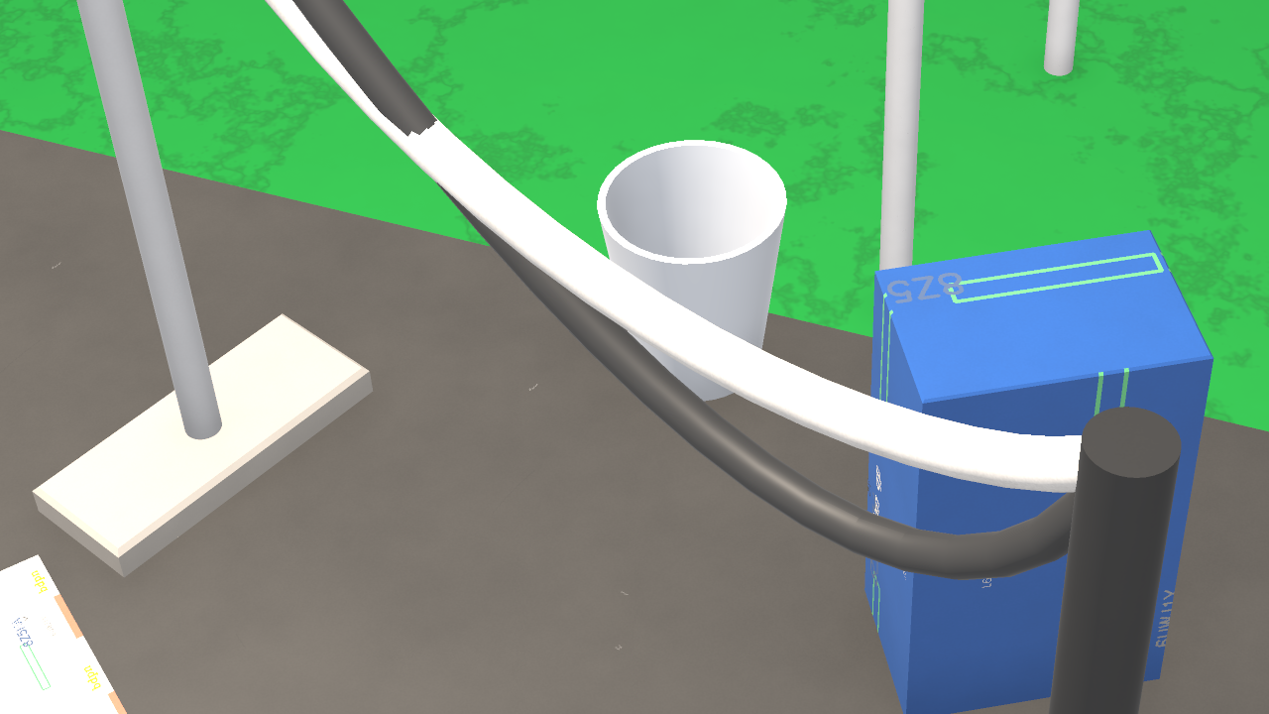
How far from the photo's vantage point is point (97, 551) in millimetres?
889

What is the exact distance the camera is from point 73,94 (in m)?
2.41

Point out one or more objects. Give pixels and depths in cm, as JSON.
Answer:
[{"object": "box", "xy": [1028, 377], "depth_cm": 72.1}]

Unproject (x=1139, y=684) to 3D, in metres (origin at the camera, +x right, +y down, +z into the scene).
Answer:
(0.124, 0.081, 0.598)

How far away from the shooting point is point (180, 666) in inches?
33.69

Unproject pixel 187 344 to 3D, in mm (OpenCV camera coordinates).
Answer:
(-162, -4, 881)

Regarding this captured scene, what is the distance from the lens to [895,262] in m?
2.08

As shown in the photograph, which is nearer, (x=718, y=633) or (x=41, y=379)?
(x=718, y=633)

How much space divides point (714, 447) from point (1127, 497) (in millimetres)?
149

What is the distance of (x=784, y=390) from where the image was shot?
624 mm

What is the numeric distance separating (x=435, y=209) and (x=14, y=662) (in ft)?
4.66

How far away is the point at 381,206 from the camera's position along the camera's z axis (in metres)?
2.26

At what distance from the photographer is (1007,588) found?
2.570 ft

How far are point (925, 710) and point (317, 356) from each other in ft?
0.92

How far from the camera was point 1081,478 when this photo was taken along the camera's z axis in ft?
1.81

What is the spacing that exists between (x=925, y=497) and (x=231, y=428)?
29.7cm

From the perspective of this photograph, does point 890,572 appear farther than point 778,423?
No

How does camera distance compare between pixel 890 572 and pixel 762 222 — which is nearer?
pixel 890 572
